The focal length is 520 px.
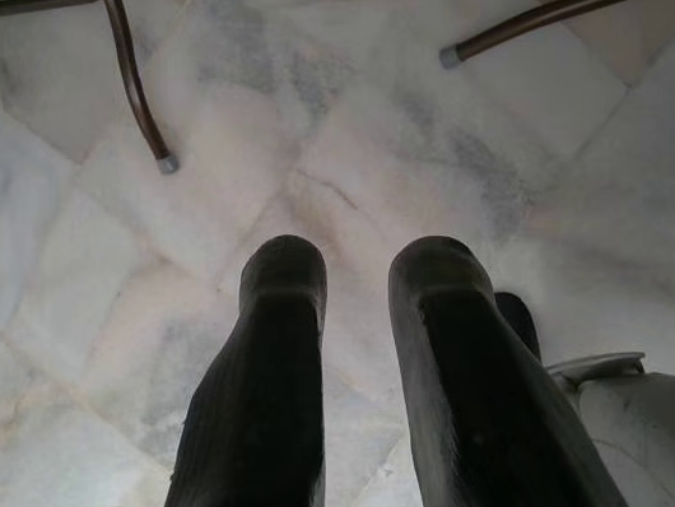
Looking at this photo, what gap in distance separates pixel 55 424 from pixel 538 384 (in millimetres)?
773

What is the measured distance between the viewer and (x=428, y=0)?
61.6 centimetres

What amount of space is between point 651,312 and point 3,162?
845mm

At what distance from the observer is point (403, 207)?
61.8 centimetres

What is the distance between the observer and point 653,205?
57.8 cm

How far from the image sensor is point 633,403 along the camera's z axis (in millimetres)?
213

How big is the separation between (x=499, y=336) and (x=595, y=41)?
0.633m

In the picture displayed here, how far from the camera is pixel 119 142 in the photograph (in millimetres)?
675

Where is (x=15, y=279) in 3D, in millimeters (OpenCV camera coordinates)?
(-445, 36, 704)

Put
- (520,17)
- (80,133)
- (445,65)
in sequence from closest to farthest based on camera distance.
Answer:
(520,17) < (445,65) < (80,133)

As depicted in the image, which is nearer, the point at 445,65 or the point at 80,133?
the point at 445,65

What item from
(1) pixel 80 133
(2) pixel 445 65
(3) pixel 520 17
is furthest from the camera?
(1) pixel 80 133

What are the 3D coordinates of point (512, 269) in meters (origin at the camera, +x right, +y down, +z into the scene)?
(0.199, 0.018, 0.600)

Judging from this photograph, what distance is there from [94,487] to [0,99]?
0.551m

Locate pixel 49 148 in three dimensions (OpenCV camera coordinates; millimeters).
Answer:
(-396, -144, 696)

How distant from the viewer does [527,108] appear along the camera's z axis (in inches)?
23.51

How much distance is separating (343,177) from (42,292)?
43.8 centimetres

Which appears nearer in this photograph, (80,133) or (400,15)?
(400,15)

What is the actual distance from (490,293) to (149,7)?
72.9 cm

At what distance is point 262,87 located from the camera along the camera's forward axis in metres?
0.645

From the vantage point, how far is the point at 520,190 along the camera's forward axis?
0.599 metres

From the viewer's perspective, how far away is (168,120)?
66.4cm

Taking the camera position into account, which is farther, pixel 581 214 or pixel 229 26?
pixel 229 26
